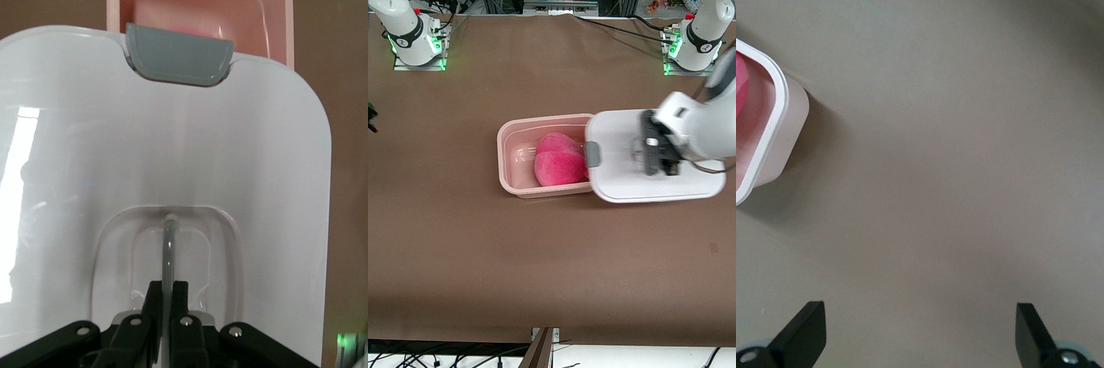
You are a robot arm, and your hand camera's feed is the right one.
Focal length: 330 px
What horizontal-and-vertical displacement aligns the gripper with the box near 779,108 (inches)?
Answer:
About 8.4 inches to the left and 5.6 inches up.
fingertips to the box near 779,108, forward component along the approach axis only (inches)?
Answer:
About 11.8 inches along the axis.
